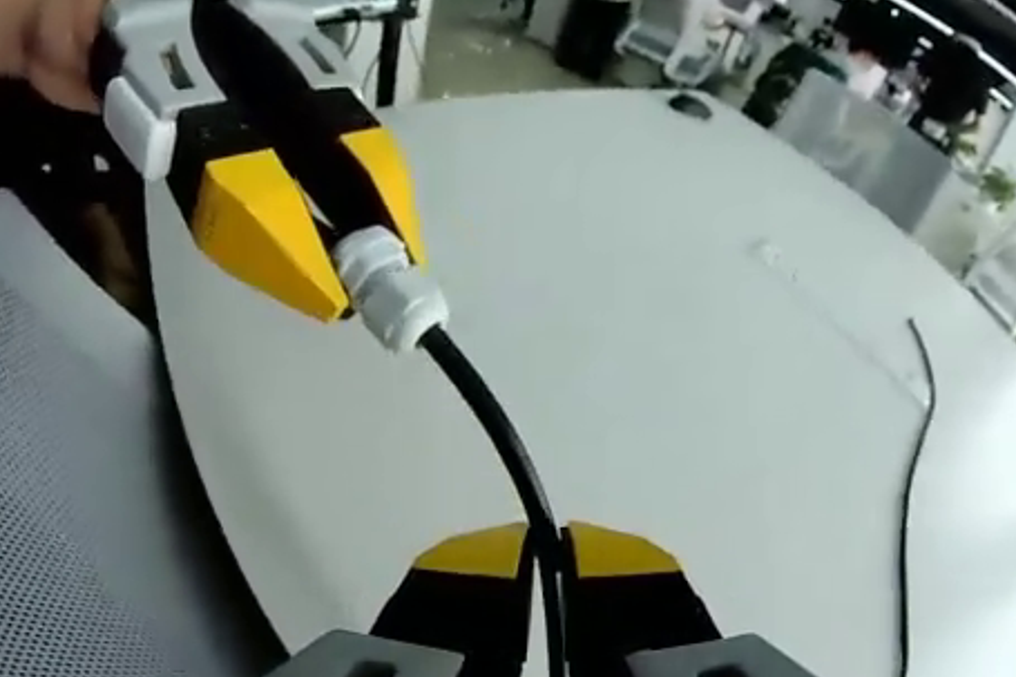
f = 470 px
Could you tell me the width of the gland at pixel (376, 278), in meters? Number only. -> 0.018
What depth does the camera see the gland at pixel (376, 278) at, in meters? Number only. -> 0.108
